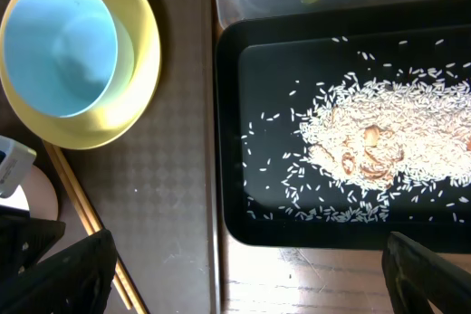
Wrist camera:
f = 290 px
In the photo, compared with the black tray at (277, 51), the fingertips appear lower.
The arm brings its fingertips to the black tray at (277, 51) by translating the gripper 2.8 centimeters to the right, 4.2 centimeters up and 21.1 centimeters forward.
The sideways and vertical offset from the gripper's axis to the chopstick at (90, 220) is 17.3 centimeters to the left and 13.4 centimeters down.
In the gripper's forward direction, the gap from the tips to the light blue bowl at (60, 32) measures 25.4 centimeters.
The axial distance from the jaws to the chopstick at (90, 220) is 18.8 centimeters.
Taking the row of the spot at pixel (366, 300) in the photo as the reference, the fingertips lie above it.
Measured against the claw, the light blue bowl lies left.
